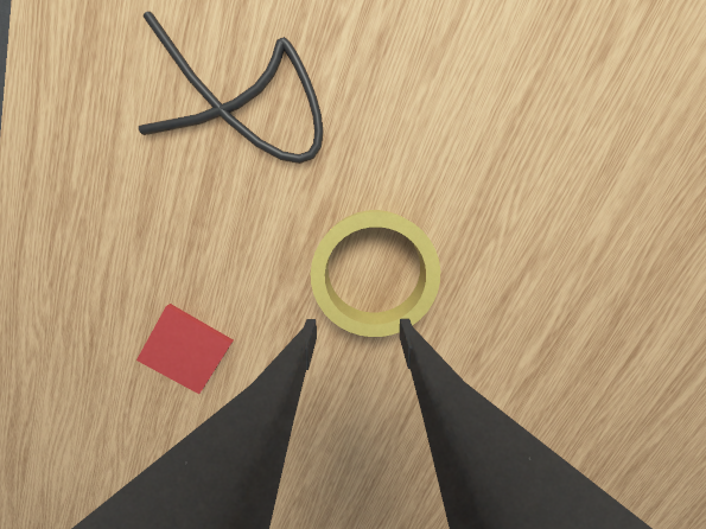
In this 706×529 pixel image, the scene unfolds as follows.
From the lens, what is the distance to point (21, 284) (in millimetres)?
257

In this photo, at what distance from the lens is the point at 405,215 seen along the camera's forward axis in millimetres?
234

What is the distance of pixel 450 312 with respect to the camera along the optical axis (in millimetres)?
251

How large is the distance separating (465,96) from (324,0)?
116 mm

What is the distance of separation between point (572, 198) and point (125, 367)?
15.99 inches

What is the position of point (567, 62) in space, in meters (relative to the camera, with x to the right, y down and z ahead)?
(0.151, -0.142, 0.205)

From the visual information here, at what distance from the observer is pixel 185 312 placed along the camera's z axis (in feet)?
0.85

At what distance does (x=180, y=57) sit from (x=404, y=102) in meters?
0.16

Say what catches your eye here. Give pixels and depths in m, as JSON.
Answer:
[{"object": "tile", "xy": [184, 349], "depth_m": 0.261}]

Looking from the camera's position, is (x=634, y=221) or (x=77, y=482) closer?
(x=634, y=221)

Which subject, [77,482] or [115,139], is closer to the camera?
[115,139]

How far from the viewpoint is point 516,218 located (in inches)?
9.11

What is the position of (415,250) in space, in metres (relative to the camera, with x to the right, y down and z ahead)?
(0.052, -0.011, 0.240)

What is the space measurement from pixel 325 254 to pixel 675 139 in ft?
0.90

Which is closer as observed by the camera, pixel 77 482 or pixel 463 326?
pixel 463 326

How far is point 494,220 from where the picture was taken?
0.762 feet

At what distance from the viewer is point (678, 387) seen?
261 millimetres

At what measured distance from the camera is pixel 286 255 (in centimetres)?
24.4
